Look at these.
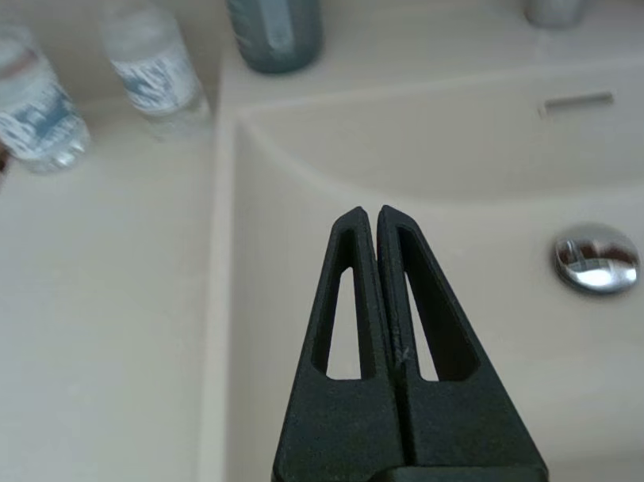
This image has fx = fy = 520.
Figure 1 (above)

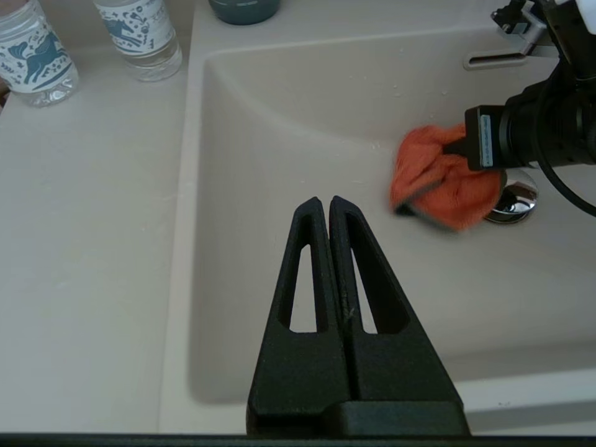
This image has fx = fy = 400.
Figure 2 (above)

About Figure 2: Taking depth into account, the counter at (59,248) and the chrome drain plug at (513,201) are 430 mm apart.
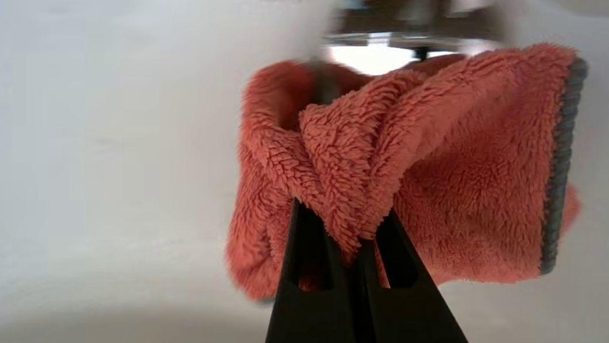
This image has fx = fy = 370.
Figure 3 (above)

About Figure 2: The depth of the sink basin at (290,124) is 437 mm.
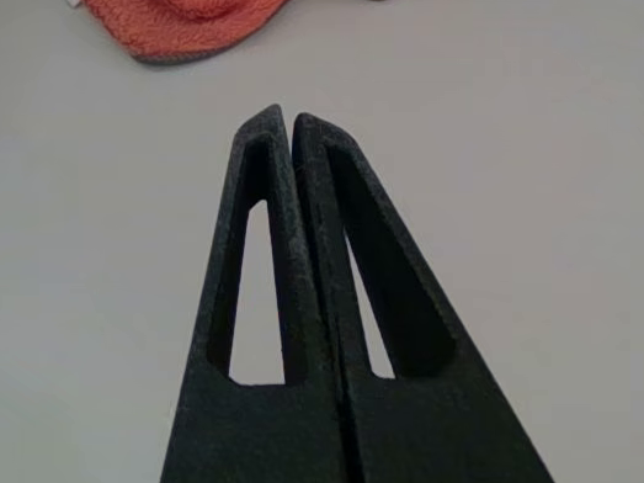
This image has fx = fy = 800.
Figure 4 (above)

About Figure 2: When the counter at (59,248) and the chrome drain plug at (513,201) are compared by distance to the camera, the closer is the counter.
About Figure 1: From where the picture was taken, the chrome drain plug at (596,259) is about 430 mm away.
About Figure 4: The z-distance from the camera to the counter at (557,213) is 328 mm.
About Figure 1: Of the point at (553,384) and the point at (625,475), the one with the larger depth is the point at (553,384).
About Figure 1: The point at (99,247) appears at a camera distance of 432 mm.
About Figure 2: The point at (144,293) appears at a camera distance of 316 mm.
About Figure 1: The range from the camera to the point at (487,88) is 429 mm.
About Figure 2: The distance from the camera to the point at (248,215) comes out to 356 mm.
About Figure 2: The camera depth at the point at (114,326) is 302 mm.
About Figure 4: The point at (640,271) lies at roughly 321 mm from the camera.
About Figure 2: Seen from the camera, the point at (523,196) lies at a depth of 408 mm.
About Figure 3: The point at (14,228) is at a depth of 220 mm.
